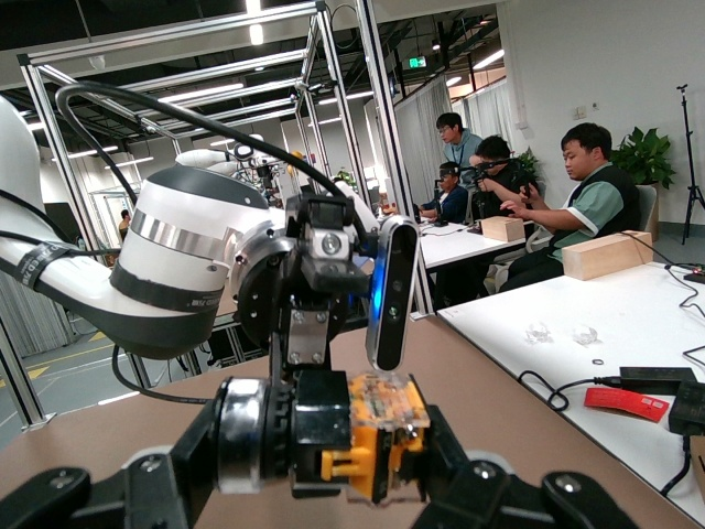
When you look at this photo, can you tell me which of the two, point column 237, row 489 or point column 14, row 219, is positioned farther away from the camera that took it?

Point column 14, row 219 is further away.

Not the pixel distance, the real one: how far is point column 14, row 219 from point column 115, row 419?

I'd say 94.4 cm.

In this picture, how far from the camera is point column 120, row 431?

102.7 cm.

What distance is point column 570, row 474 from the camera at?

Somewhere near 10.6 cm.

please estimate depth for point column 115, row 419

The camera is 110.3 cm from point column 115, row 419.

